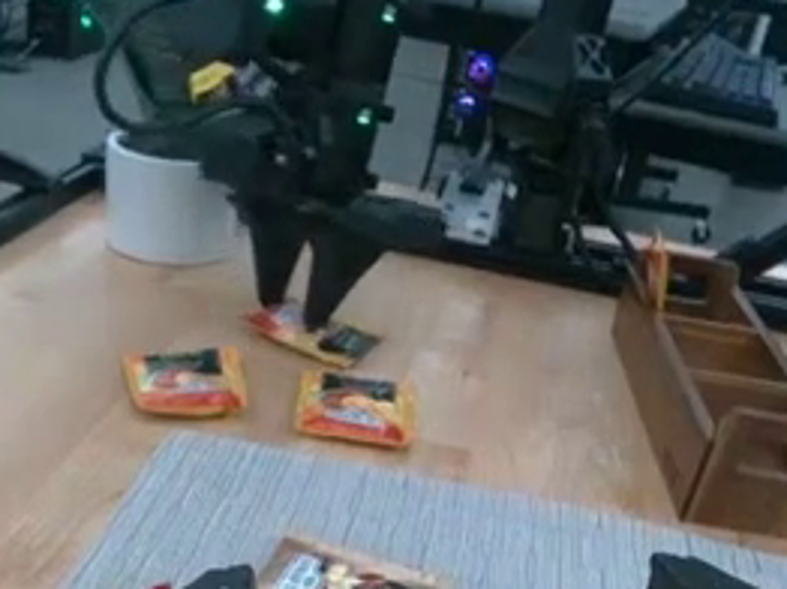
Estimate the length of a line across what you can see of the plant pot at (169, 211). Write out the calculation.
Physical span: about 7.2 cm
Opposite edges: (171, 160), (171, 265)
Span in pixels = 265 - 160 = 105 px
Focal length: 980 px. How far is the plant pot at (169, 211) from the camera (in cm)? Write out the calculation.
Depth = focal length * physical span / span in pixels = 980 * 7.2 / 105 = 67.2 cm
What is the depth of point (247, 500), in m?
0.450
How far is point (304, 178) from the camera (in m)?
0.554
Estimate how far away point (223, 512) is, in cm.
44.1
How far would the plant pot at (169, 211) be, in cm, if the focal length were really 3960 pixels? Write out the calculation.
Depth = focal length * physical span / span in pixels = 3960 * 7.2 / 105 = 271.5 cm
